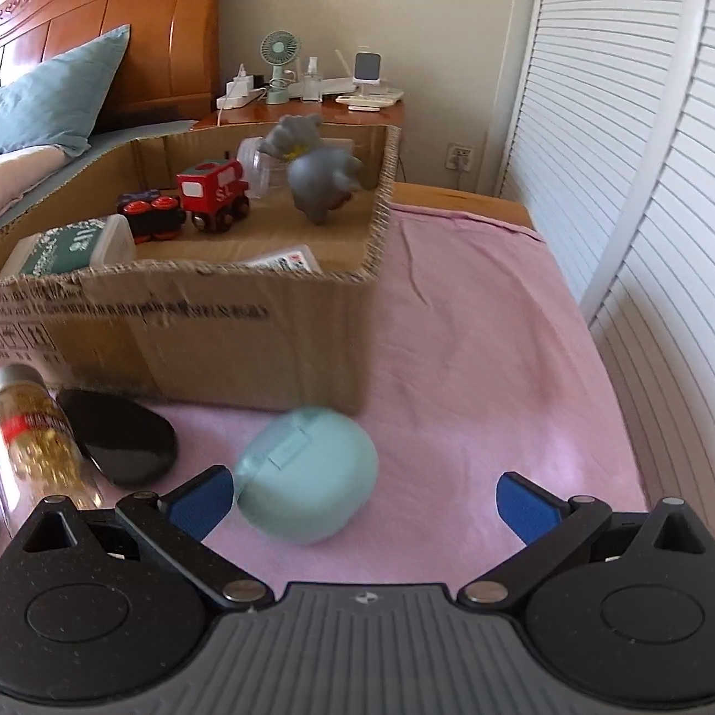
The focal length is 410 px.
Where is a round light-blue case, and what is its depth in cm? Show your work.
Pixel: (308, 472)
Opposite edges: (258, 528), (353, 421)
Size in pixels = √((353 - 258)² + (528 - 421)²) = 143 px
Real size ≈ 4.8 cm
Depth = focal length · real size / size in pixels = 410 · 4.8 / 143 = 13.8 cm
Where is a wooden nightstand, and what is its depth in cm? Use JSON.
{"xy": [259, 110], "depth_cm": 79.7}
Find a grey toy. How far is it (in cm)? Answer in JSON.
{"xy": [323, 182], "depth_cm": 24.0}
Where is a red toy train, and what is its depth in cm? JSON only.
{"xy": [213, 187], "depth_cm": 23.7}
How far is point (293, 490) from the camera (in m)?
0.122
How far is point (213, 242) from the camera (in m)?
0.256
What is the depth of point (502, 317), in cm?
24.0
